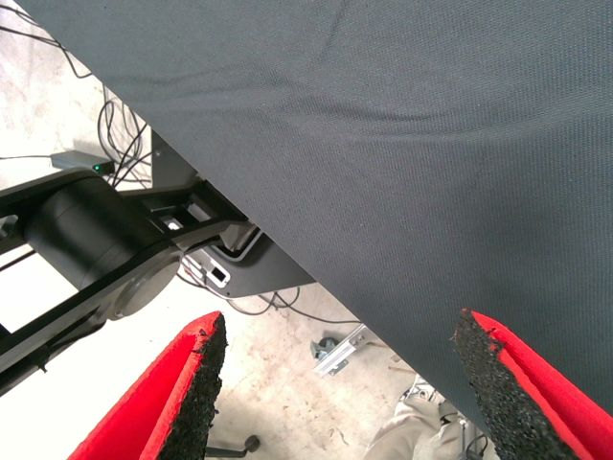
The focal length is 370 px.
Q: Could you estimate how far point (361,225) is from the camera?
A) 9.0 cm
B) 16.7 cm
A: B)
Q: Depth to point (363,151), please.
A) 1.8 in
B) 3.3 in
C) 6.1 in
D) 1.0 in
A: C)
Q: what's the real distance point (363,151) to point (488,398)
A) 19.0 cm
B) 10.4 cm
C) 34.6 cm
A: B)
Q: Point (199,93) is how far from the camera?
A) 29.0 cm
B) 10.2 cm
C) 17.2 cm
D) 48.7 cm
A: C)
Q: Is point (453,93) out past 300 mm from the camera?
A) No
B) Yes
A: A)
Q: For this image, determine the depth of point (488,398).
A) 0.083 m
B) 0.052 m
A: A)
